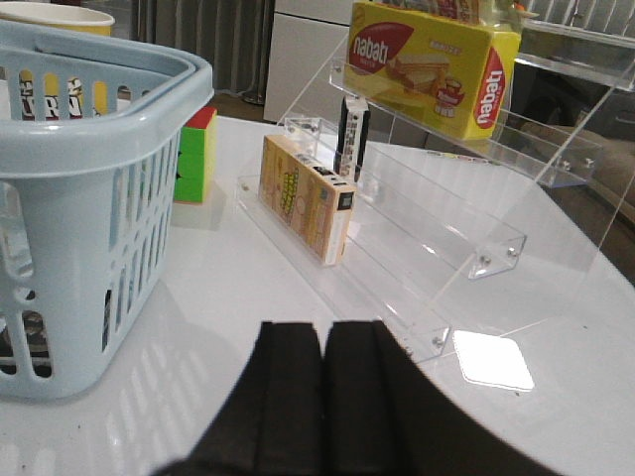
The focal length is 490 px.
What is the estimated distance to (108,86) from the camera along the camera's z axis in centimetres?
38.2

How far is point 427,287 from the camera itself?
488mm

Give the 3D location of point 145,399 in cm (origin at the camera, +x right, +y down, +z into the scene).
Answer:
(-10.9, 11.1, 31.7)

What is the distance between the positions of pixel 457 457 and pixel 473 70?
15.49 inches

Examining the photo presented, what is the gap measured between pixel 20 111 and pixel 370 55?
1.086ft

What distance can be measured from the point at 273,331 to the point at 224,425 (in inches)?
1.23

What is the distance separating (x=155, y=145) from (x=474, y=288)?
371mm

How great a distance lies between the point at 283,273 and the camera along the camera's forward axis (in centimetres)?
47.0

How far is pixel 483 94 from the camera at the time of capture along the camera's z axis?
41.5cm

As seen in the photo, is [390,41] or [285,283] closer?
[285,283]

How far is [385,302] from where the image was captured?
1.483 feet

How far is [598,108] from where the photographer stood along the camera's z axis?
0.343 metres

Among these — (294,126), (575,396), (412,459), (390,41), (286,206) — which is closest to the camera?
(412,459)

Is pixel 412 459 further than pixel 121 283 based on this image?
No

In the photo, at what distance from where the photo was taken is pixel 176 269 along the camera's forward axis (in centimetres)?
44.9

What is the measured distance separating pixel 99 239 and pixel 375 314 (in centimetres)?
25.7

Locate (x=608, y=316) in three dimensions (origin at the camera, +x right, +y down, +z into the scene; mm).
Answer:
(296, 91, 495)

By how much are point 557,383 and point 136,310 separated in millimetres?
331

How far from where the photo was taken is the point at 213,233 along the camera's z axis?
51.6cm

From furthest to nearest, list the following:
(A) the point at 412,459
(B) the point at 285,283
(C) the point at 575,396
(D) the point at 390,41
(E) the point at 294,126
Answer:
(E) the point at 294,126
(D) the point at 390,41
(B) the point at 285,283
(C) the point at 575,396
(A) the point at 412,459

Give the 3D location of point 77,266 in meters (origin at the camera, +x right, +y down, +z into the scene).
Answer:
(-0.119, 0.020, 0.247)

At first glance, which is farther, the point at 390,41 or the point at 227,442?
the point at 390,41

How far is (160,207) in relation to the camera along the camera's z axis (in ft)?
1.173
